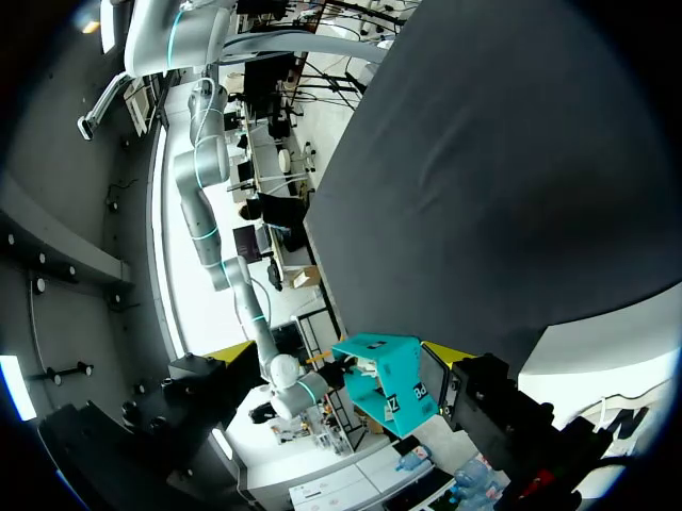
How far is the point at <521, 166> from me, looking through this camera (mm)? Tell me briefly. Measured from the camera, the point at <521, 166> is 237 mm away.
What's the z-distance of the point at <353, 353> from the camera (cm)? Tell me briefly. The camera is separated from the point at <353, 353> by 67.5 cm.
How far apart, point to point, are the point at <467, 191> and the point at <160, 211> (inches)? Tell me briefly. The straight-line distance between the point at <467, 191> and the point at <160, 211> is 153.3 in.
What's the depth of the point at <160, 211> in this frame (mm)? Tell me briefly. In camera coordinates, the point at <160, 211> has a depth of 2665 mm.
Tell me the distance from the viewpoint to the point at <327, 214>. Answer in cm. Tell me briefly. The depth of the point at <327, 214> is 95.7 cm.
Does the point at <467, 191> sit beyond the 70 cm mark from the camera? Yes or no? no
